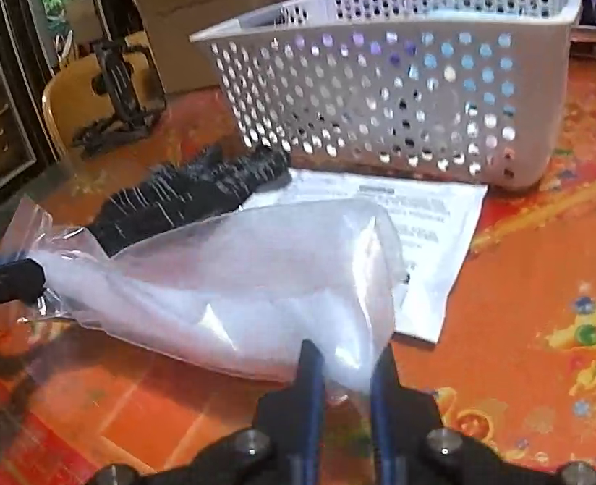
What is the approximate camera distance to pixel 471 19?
7.94 inches

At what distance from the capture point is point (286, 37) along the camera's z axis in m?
0.278

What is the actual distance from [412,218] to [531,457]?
0.479 ft

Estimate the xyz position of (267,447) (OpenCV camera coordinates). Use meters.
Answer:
(-0.006, 0.038, 0.076)

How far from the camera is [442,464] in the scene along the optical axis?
6.9cm

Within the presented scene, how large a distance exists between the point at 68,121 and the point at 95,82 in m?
0.121

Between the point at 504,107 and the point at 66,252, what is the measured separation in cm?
25.4

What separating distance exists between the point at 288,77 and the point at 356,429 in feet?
0.776

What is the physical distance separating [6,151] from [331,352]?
49.71 inches

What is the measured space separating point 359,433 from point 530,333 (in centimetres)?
9.3

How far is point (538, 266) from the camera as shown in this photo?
0.217 meters

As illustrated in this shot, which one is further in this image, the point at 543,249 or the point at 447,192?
the point at 447,192

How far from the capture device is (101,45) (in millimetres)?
478

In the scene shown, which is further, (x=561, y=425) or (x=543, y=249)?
(x=543, y=249)

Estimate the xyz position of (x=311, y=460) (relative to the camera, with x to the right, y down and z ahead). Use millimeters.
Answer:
(2, 40, 75)

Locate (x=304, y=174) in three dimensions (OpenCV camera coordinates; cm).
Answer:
(0.5, -4.9, 32.0)

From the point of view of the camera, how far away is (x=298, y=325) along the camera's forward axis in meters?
0.128

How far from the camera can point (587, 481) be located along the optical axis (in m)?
0.056

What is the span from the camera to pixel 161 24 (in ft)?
1.960

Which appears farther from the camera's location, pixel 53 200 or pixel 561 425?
pixel 53 200

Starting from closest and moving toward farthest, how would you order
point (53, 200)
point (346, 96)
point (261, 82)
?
point (346, 96) < point (261, 82) < point (53, 200)

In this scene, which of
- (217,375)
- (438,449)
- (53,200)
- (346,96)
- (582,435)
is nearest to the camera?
(438,449)

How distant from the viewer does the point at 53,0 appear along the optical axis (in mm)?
1618
